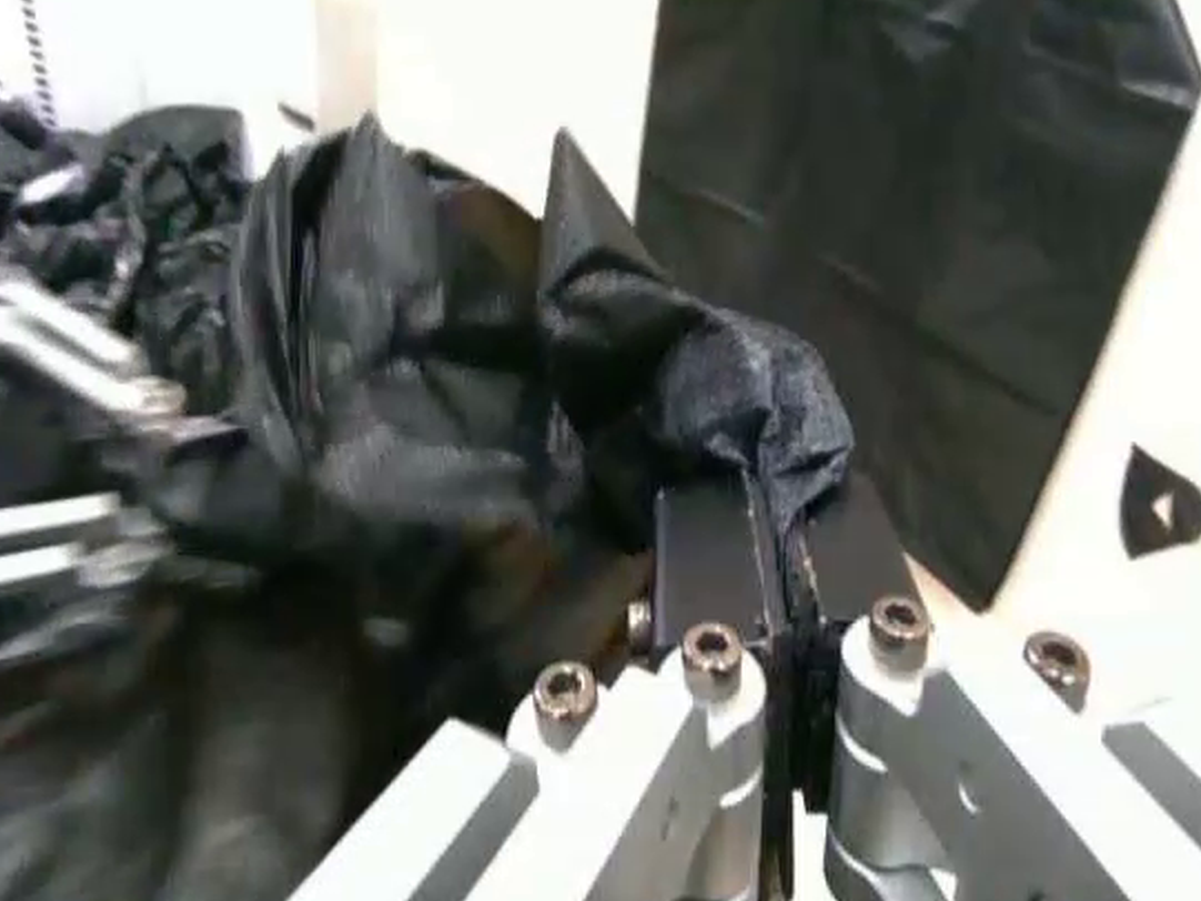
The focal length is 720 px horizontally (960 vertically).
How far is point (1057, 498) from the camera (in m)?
0.45
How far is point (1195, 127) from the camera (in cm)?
36.5
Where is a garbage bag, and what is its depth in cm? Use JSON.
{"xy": [920, 118], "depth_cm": 41.6}
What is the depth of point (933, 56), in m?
0.40
